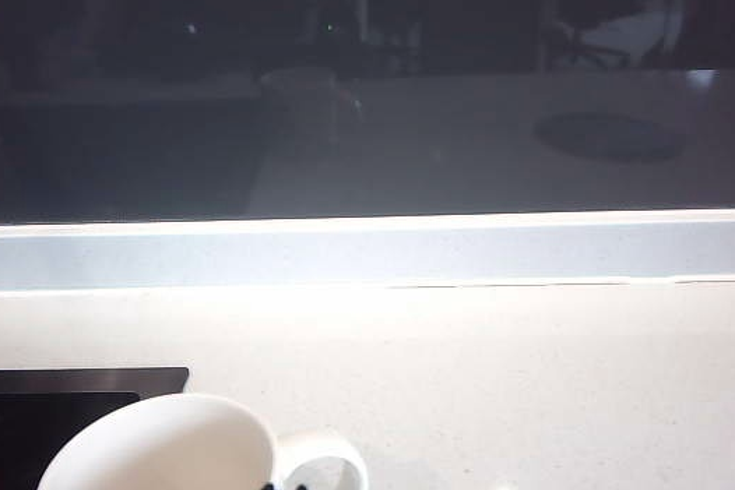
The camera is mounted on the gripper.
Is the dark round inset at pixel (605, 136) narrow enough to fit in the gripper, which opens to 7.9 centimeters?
yes
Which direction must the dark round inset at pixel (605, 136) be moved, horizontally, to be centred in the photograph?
left
